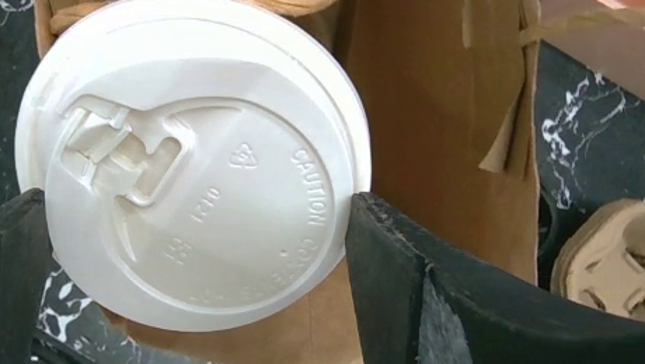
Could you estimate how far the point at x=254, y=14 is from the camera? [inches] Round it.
It's roughly 5in from the lens.
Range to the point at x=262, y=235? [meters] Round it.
It's about 0.15m away.
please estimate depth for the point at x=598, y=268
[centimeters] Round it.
It's about 49cm away.
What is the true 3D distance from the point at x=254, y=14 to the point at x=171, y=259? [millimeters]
I get 63mm.
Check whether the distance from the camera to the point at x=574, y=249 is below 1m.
Yes.
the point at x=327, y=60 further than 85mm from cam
Yes.
